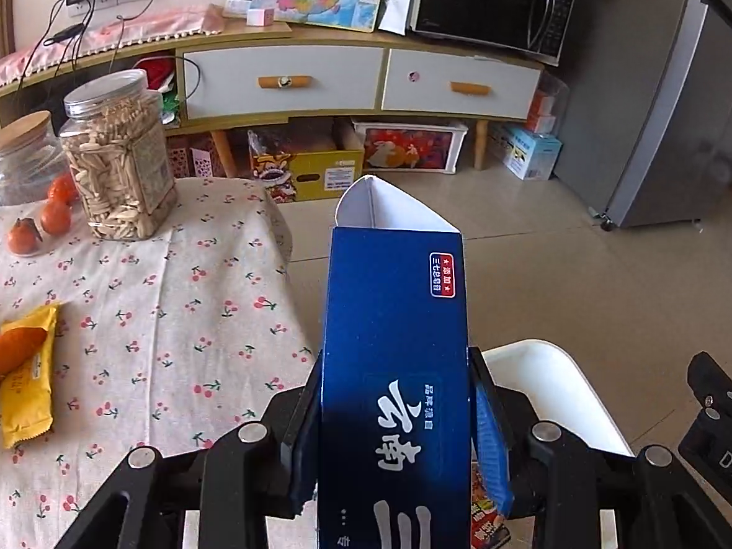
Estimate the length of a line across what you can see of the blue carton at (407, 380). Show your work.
Physical size ≈ 4.0 cm
Edge pixels: (322, 379), (469, 381)
Apparent size = √((469 - 322)² + (381 - 379)²) = 147 px
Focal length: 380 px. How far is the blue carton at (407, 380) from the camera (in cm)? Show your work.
Distance from the camera = focal length × physical size / apparent size = 380 × 4.0 / 147 = 10.3 cm
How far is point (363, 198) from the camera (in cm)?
15.9
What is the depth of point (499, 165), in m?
1.28
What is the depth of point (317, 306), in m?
0.71
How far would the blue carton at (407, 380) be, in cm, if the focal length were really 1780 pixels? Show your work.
Distance from the camera = focal length × physical size / apparent size = 1780 × 4.0 / 147 = 48.4 cm
